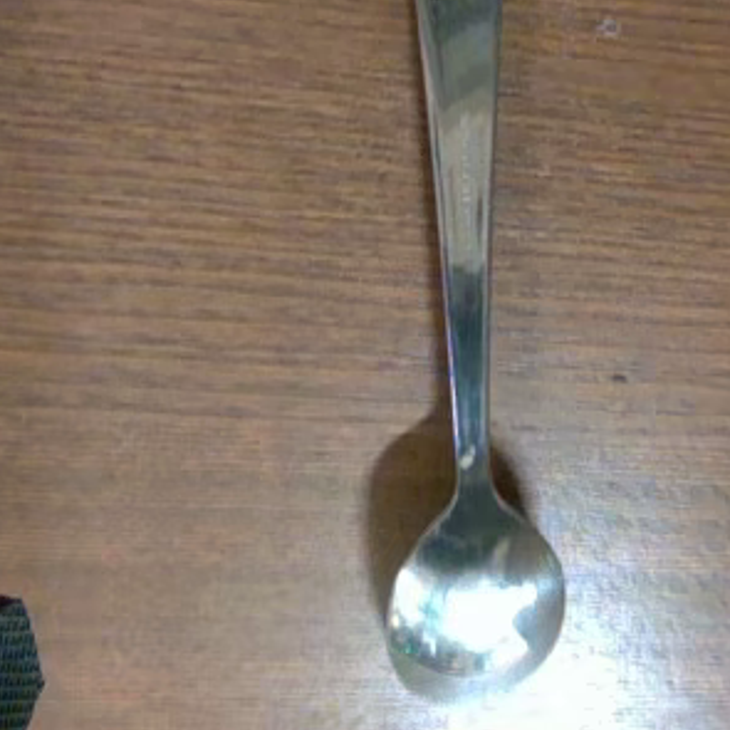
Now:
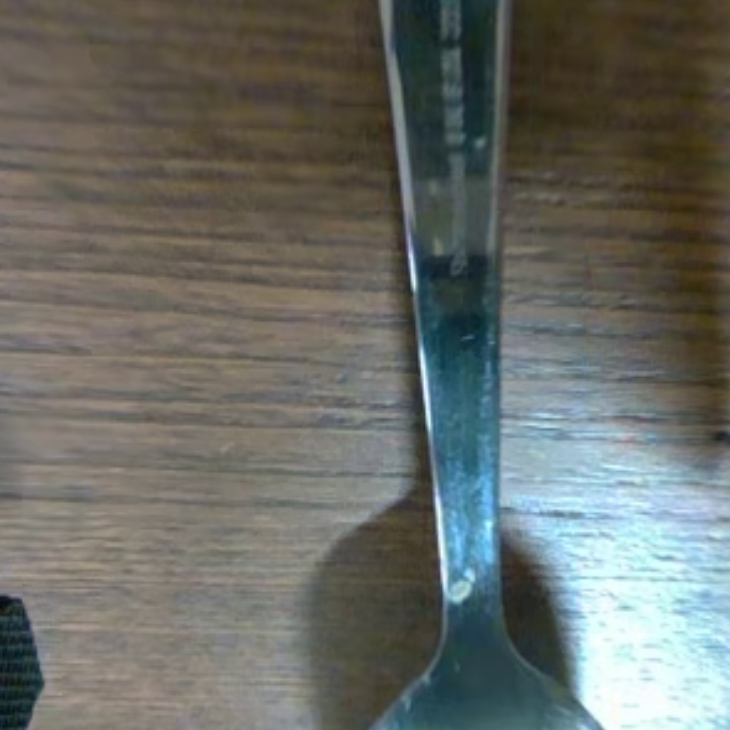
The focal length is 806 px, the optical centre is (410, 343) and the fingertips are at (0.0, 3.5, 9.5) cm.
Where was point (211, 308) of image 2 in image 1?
[322, 295]
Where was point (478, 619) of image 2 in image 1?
[478, 481]
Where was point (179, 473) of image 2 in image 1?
[296, 399]
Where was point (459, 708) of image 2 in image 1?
[461, 541]
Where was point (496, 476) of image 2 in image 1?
[487, 394]
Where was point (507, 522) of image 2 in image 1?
[493, 431]
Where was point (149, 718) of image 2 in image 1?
[261, 572]
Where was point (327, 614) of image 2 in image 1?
[379, 497]
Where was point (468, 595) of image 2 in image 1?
[472, 463]
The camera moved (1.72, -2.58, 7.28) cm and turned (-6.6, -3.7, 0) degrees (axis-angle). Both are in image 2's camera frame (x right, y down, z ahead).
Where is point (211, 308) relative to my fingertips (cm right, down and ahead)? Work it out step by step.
Match in image 1: (322, 295)
Lens distortion: small
Without the rotation = (322, 295) rotated by (6.6, 3.7, 0) degrees = (374, 201)
Shift in x = 374 − 211 = 163 px
Pixels from centre = 374 − 410 = -36 px
Depth = (focal length × move right − pixels from centre × move ahead) / shift = (806 × 1.72 − (-36) × 7.28) / 163 = (1386.32 − (-262.08)) / 163 = 1648.4 / 163 = 10.1 cm
Right of the camera = (x − centre x) × depth / focal length = (211 − 410) × 10.1 / 806 = -2.5 cm
Down from the camera = (y − centre y) × depth / focal length = (308 − 343) × 10.1 / 806 = -0.4 cm
Offset = (right, down, depth) − fingertips = (-2.5, -0.4, 10.1) − (0.0, 3.5, 9.5) = (-2.5, -3.9, 0.6) cm
Would the fingertips close on that exact spot? no
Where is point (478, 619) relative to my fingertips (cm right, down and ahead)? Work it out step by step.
Match in image 1: (478, 481)
Lens distortion: small
Without the rotation = (478, 481) rotated by (6.6, 3.7, 0) degrees = (530, 388)
Shift in y = 388 − 619 = -231 px
Pixels from centre = 388 − 343 = 45 px
Depth = (focal length × move down − pixels from centre × move ahead) / shift = (806 × (-2.58) − 45 × 7.28) / (-231) = (-2079.48 − 327.6) / (-231) = -2407.08 / (-231) = 10.4 cm
Right of the camera = (x − centre x) × depth / focal length = (478 − 410) × 10.4 / 806 = 0.9 cm
Down from the camera = (y − centre y) × depth / focal length = (619 − 343) × 10.4 / 806 = 3.6 cm
Offset = (right, down, depth) − fingertips = (0.9, 3.6, 10.4) − (0.0, 3.5, 9.5) = (0.9, 0.1, 0.9) cm
Would the fingertips close on that exact spot? maybe
